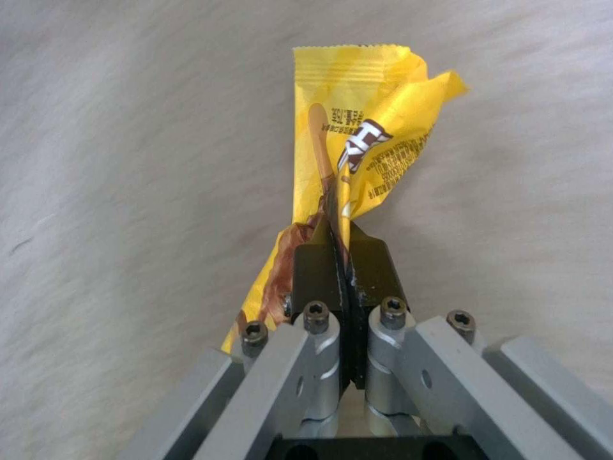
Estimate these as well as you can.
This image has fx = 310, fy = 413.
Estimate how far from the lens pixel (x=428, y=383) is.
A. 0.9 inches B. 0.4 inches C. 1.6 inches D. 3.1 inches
D

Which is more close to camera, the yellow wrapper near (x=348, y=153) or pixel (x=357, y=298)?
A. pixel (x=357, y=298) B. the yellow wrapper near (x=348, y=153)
A

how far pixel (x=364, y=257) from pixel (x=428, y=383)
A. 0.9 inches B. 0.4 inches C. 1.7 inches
C

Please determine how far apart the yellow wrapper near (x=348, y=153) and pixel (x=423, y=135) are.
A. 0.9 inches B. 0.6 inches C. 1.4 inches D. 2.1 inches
C

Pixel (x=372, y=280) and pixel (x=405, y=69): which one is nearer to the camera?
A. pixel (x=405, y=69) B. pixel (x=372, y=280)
B

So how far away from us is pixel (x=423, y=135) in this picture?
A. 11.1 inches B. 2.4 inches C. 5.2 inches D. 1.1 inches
C

